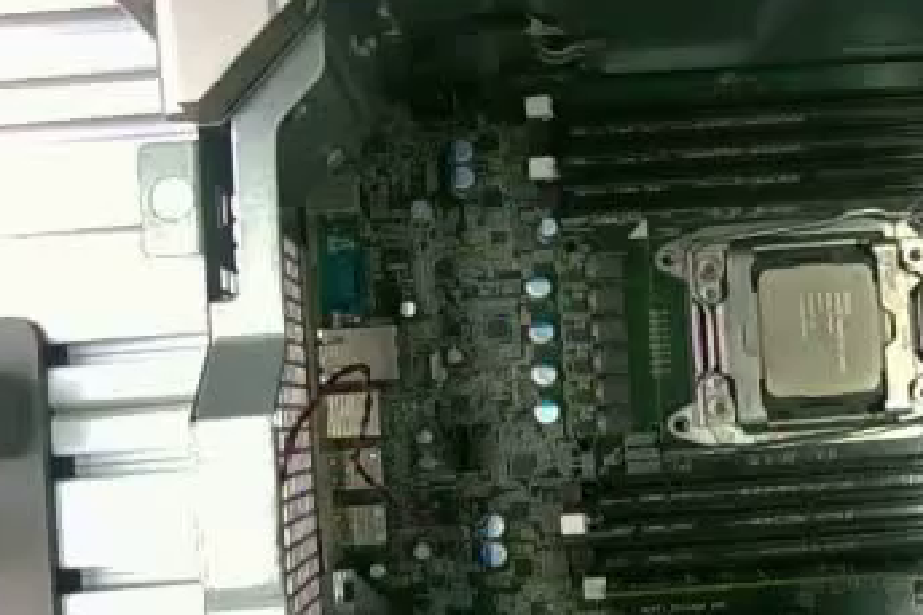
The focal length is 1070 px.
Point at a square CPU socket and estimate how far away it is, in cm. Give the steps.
Location: (819, 310)
Opposite edges: (818, 265), (826, 399)
Size in pixels = √((826 - 818)² + (399 - 265)²) = 134 px
True size ≈ 4.4 cm
Distance = focal length × true size / size in pixels = 1070 × 4.4 / 134 = 35.1 cm
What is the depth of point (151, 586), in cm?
37.0
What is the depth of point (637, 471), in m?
0.357
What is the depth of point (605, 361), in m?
0.352
